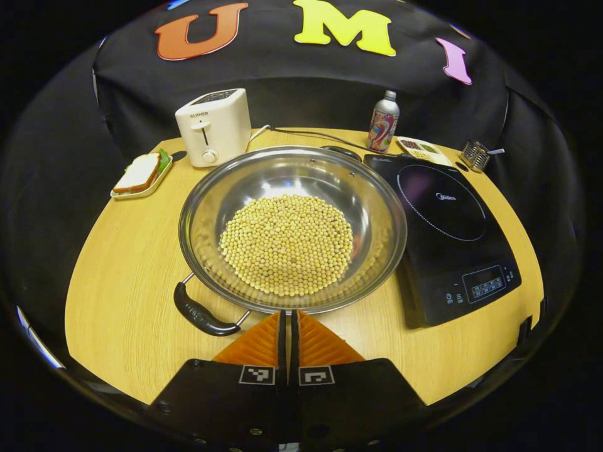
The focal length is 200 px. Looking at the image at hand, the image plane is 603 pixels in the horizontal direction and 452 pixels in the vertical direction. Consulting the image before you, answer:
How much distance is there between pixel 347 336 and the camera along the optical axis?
0.181 metres

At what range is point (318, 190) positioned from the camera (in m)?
0.284

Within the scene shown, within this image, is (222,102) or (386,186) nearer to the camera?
(386,186)

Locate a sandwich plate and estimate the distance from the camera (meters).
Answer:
[141,174], 0.310 meters

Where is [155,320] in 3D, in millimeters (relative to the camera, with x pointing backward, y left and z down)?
(-174, 180, 133)

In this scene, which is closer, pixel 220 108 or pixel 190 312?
pixel 190 312

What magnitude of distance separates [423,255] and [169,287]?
31.3 centimetres

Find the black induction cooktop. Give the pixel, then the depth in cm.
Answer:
(440, 201), 25.9 cm

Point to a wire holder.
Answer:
(475,154)

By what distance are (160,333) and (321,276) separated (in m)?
0.216

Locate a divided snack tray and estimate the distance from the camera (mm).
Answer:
(421,147), 461 mm

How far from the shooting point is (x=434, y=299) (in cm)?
16.1

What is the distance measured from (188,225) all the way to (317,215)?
0.164 m

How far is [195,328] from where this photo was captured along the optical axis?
177mm

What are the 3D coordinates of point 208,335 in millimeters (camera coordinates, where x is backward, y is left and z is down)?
(-174, 102, 138)

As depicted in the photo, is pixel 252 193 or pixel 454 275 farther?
pixel 252 193

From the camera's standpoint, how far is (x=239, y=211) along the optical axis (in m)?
0.267

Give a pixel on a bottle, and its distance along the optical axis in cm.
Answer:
[384,122], 37.5 cm

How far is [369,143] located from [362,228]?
1.086ft

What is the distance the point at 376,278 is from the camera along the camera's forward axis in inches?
6.52

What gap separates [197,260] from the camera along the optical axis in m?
0.173

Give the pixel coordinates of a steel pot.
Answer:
(271, 182)

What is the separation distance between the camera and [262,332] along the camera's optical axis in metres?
0.107
